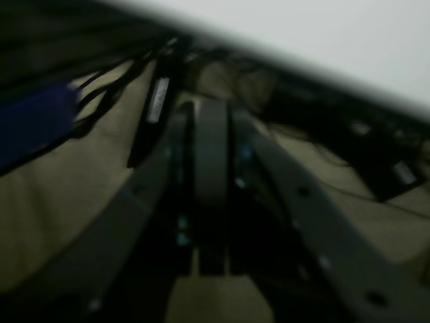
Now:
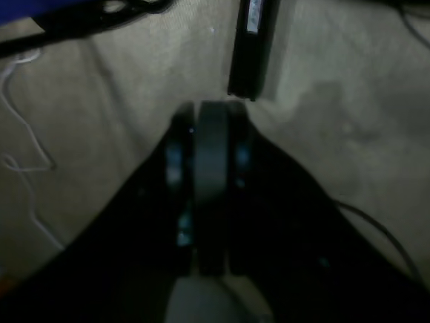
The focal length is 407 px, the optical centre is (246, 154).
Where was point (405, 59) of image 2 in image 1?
hidden
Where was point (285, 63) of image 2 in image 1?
hidden
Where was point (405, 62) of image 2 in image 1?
hidden
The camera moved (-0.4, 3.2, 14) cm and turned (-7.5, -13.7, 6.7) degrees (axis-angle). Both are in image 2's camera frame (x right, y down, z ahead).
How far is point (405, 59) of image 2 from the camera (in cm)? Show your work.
In image 1: hidden, so can't triangulate
Estimated depth ≈ 49.0 cm
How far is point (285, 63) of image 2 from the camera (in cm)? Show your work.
In image 1: hidden, so can't triangulate
Estimated depth ≈ 54.6 cm
